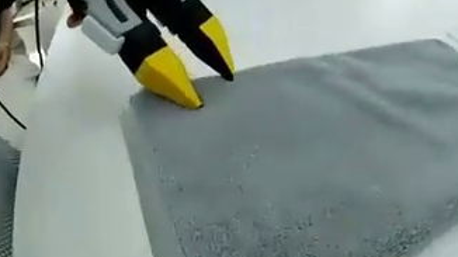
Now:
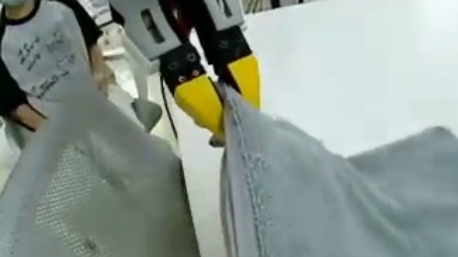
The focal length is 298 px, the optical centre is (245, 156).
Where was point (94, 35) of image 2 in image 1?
[8, 0]
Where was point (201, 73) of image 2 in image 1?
moved
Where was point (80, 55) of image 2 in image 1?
out of view
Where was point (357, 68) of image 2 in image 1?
[309, 25]
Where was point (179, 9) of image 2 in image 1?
moved
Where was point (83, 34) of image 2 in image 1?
out of view
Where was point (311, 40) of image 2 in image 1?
out of view
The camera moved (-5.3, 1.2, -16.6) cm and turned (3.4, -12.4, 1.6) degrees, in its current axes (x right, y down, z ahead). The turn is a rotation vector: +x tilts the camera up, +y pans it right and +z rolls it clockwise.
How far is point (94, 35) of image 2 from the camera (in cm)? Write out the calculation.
Same point in image 1: (8, 0)
Lens distortion: too large to triangulate
Depth by eye ~ 100.9 cm
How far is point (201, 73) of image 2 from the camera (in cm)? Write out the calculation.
Same point in image 1: it moved, so can't triangulate
Depth by eye ~ 18.7 cm
